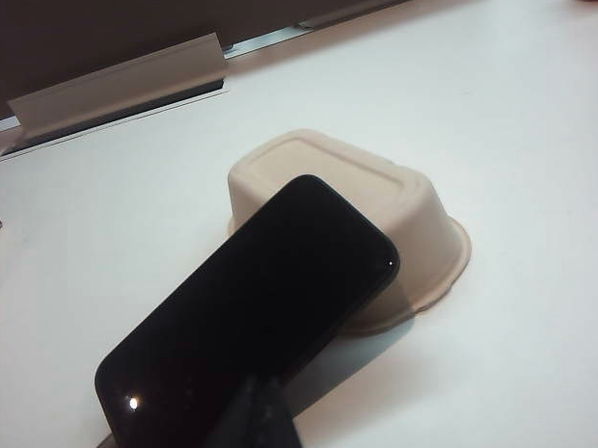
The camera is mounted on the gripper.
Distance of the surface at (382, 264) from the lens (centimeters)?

20.3 cm

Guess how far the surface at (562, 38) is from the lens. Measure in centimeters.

44.9 cm

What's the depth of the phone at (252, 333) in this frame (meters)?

0.212 m

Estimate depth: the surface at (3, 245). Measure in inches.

17.9 in

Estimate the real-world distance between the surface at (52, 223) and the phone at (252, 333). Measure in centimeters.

34.7 cm

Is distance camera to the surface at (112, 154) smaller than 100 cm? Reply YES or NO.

YES

